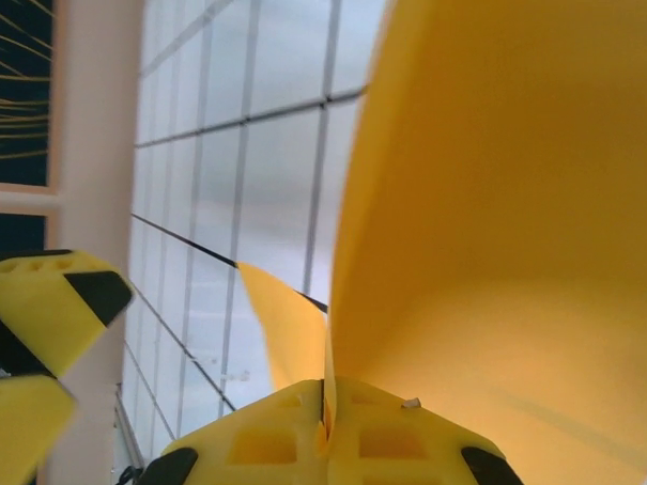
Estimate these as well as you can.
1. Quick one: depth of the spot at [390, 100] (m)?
0.159 m
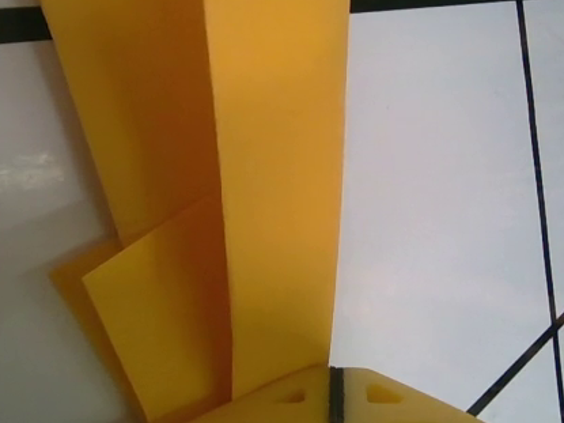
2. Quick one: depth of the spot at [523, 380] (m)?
0.150 m
